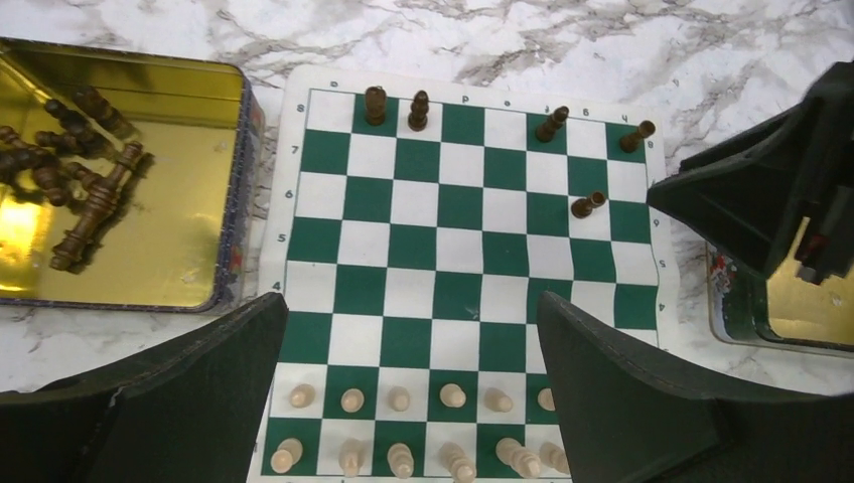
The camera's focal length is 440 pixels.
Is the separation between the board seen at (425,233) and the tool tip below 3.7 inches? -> No.
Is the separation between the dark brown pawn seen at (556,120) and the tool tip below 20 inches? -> Yes.
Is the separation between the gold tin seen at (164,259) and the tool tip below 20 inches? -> Yes.
